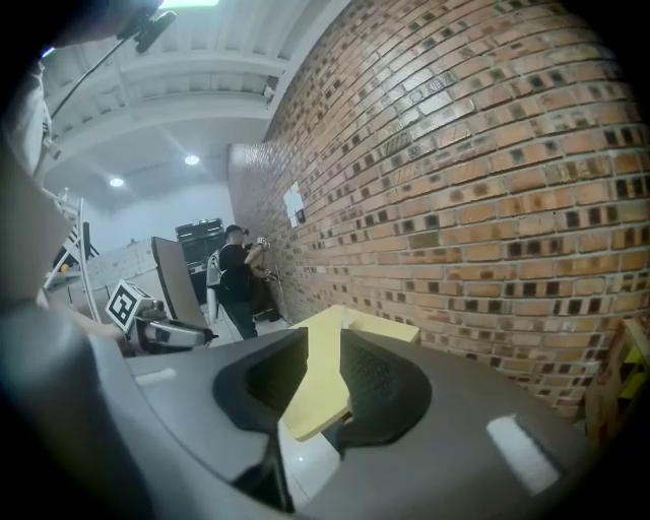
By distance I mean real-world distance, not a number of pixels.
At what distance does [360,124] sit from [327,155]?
0.838ft

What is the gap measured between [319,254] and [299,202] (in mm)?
423

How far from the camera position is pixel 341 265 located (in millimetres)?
907

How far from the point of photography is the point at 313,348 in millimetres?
628

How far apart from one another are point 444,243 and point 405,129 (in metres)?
0.419

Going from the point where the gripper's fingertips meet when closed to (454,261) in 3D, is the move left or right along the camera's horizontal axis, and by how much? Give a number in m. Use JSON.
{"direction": "right", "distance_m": 0.431}

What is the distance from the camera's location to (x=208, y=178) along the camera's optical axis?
4.271 metres

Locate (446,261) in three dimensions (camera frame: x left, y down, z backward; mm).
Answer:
(-409, 24, -442)

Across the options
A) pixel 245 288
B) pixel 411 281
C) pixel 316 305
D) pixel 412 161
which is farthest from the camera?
pixel 245 288

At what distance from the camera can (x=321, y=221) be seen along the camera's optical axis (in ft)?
3.147

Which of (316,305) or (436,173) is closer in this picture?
(436,173)

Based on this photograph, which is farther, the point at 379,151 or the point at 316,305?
the point at 316,305

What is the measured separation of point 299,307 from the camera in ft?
5.708

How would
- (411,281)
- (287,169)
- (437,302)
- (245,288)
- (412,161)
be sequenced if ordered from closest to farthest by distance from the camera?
(412,161), (437,302), (411,281), (287,169), (245,288)

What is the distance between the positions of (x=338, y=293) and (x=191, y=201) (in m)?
5.918

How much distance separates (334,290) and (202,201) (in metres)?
5.703

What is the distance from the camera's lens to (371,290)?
30.05 inches

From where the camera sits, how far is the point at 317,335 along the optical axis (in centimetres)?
72.8

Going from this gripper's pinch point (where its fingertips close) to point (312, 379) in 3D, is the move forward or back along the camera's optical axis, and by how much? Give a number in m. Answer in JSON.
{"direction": "forward", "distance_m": 0.349}

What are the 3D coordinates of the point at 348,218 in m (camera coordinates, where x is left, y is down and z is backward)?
(-0.116, -0.182, -0.765)

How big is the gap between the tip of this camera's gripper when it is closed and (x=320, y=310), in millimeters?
1270

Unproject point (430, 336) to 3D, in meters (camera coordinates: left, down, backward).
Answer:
(-0.446, 0.353, -0.536)

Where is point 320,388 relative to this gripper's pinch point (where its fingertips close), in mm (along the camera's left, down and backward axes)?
(12, 390, -303)

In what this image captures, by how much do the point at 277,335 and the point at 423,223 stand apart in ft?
1.841

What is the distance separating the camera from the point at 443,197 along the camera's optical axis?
1.316ft

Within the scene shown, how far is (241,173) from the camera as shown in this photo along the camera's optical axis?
2679 millimetres

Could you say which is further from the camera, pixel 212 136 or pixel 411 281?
pixel 212 136
